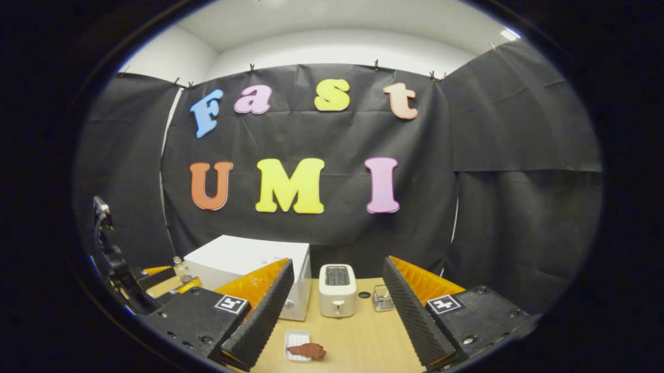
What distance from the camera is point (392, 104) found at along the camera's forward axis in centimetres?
87.3

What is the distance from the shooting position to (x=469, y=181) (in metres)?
0.733

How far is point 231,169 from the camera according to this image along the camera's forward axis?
82.8cm

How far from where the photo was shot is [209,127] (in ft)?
2.697

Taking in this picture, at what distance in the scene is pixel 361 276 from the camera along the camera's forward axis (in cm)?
86.3

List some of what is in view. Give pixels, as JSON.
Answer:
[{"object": "food", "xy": [306, 351]}]

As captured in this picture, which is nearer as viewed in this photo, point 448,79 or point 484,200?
point 484,200

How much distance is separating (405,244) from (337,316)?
0.582m

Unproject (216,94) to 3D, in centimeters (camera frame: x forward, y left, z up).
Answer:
(81.4, 74.1, 67.8)

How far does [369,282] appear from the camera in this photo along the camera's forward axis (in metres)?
0.701

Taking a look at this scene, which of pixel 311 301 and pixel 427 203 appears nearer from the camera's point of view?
pixel 311 301

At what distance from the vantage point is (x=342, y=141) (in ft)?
2.918

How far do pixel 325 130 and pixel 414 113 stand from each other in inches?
21.03

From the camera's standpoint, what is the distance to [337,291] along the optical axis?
0.458 m

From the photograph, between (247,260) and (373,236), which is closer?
(247,260)

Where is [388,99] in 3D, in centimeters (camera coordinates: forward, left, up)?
(88.0, -32.3, 57.1)

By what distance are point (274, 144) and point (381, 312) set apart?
99.7 centimetres

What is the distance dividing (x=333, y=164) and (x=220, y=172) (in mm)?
614
